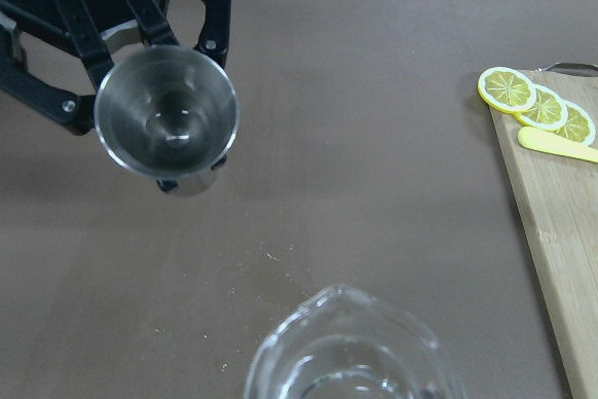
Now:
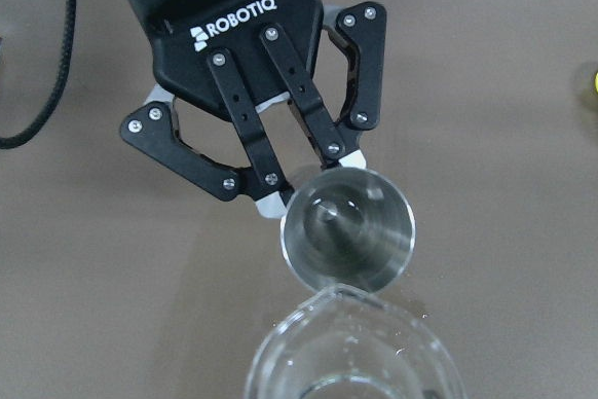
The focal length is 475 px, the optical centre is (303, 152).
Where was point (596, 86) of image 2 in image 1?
[478, 90]
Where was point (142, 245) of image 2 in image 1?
[18, 252]
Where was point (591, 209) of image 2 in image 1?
[484, 201]
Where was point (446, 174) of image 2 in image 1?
[344, 172]
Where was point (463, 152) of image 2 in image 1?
[360, 152]
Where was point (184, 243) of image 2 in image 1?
[66, 248]
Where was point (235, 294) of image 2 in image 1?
[121, 299]
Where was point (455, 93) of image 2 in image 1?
[351, 99]
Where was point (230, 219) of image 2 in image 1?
[119, 222]
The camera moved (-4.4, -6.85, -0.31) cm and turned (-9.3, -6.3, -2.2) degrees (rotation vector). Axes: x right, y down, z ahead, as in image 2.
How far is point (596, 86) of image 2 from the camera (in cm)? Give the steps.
In image 1: (478, 90)
Lens distortion: small
Without the rotation = (478, 90) rotated by (9.3, 6.3, 2.2) degrees = (552, 12)
Shift in y = 12 - 86 = -74 px
Pixels from centre = 12 - 152 = -140 px
Depth = (focal length * move down - pixels from centre * move ahead) / shift = (475 * (-6.85) - (-140) * (-0.31)) / (-74) = (-3253.75 - 43.4) / (-74) = -3297.15 / (-74) = 44.6 cm
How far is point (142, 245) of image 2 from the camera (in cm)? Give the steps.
In image 1: (18, 252)
Lens distortion: small
Without the rotation = (18, 252) rotated by (9.3, 6.3, 2.2) degrees = (87, 161)
Shift in y = 161 - 245 = -84 px
Pixels from centre = 161 - 152 = 9 px
Depth = (focal length * move down - pixels from centre * move ahead) / shift = (475 * (-6.85) - 9 * (-0.31)) / (-84) = (-3253.75 - (-2.79)) / (-84) = -3250.96 / (-84) = 38.7 cm
